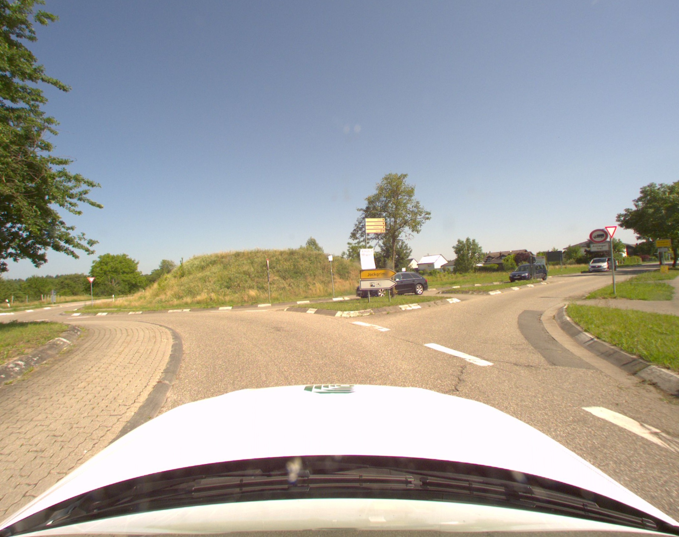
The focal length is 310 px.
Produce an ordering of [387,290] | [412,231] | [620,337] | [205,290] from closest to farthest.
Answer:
[620,337]
[412,231]
[387,290]
[205,290]

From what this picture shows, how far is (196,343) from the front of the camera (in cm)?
650

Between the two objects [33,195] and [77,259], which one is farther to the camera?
[77,259]

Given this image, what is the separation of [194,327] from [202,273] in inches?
903

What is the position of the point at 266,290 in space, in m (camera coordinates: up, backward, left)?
(-1.77, -25.21, 6.09)

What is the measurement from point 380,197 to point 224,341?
408 inches

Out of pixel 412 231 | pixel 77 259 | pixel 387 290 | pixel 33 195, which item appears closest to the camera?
pixel 33 195

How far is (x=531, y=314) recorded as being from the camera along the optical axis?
9.65 meters

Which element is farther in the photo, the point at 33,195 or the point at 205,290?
the point at 205,290

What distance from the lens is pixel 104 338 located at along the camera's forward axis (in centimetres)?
655

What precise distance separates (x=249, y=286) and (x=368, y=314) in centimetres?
1769

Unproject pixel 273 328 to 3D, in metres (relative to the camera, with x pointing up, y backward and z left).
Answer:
(-1.57, -8.10, 1.76)

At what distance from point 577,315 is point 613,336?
2.50m

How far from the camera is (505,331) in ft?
23.5

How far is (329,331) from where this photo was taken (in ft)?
25.0

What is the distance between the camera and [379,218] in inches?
552

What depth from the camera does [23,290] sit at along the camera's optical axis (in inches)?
2872

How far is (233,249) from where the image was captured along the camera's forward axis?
3256cm

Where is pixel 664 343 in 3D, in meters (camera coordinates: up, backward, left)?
(-1.16, -5.06, -5.05)

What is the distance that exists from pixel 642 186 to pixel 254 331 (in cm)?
4179

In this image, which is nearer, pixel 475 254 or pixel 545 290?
pixel 545 290

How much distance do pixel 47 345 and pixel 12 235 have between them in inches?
228

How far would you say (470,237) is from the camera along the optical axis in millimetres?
48038
